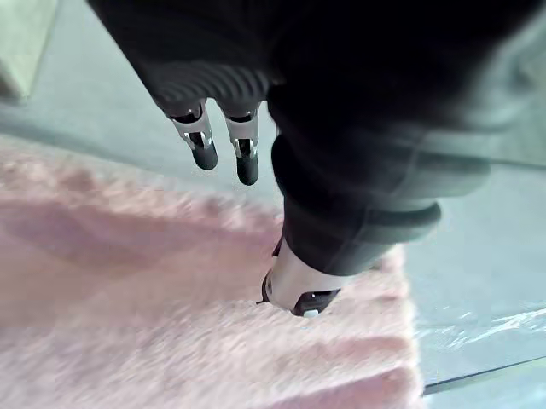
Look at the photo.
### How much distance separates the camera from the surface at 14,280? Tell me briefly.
Its depth is about 12.4 centimeters.

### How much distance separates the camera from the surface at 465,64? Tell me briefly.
Its depth is about 3.8 centimeters.

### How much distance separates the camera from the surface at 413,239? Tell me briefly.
Its depth is about 6.5 centimeters.

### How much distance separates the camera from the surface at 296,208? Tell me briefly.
Its depth is about 6.7 centimeters.

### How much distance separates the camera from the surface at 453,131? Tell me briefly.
Its depth is about 4.6 centimeters.

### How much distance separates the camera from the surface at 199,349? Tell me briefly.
Its depth is about 13.8 centimeters.

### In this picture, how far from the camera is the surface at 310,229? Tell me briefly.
Depth: 7.0 centimeters.

